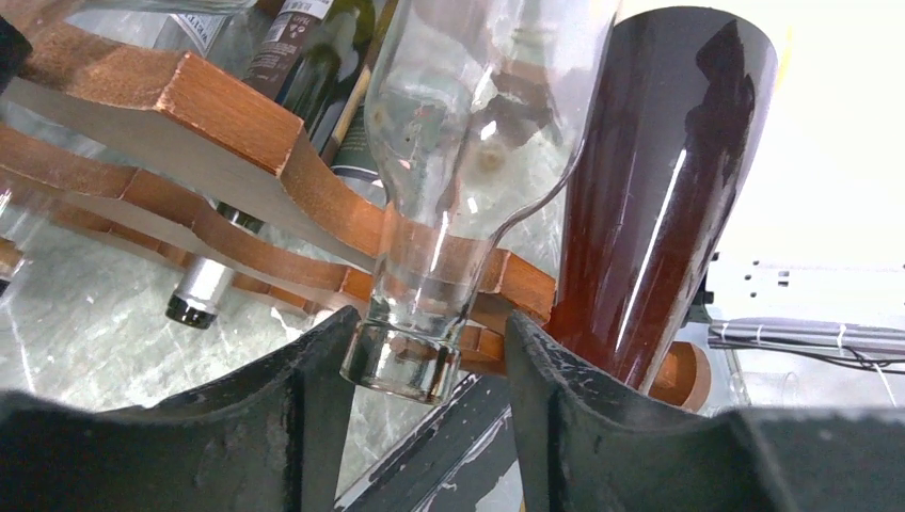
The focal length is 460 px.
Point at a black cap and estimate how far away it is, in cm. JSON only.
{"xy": [184, 314], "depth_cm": 27.8}
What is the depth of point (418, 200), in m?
0.11
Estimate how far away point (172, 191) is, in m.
0.18
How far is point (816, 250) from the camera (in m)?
0.67
